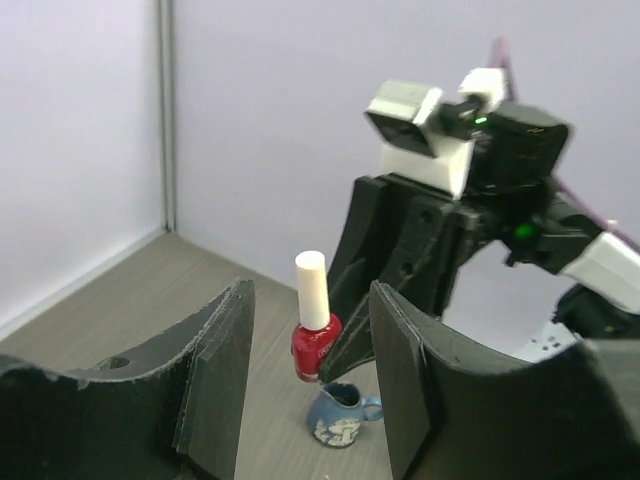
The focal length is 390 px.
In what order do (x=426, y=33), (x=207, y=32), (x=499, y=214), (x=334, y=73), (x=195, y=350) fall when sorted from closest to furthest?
(x=195, y=350) < (x=499, y=214) < (x=426, y=33) < (x=334, y=73) < (x=207, y=32)

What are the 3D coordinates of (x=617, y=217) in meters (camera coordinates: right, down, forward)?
(0.482, -0.040, 0.630)

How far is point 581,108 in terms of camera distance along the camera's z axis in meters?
0.583

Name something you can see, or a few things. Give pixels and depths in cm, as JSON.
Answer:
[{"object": "bottle", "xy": [317, 345], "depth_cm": 22.3}]

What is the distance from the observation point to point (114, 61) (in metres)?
0.728

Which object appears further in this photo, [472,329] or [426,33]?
[472,329]

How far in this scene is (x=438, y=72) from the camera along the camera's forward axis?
63.7 cm

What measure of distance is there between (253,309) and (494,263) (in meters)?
0.718

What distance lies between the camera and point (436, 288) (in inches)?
9.74

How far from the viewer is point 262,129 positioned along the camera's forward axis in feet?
2.679

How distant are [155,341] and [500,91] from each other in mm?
215

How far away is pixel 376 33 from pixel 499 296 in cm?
55.1

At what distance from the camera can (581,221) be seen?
0.307m

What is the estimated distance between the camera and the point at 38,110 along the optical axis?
635mm

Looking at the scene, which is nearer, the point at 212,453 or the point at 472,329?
the point at 212,453

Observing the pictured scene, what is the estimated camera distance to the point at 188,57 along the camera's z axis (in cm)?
80.7

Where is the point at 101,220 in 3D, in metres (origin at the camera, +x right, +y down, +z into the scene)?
(-0.476, -0.047, 0.844)

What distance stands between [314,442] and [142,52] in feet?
2.623
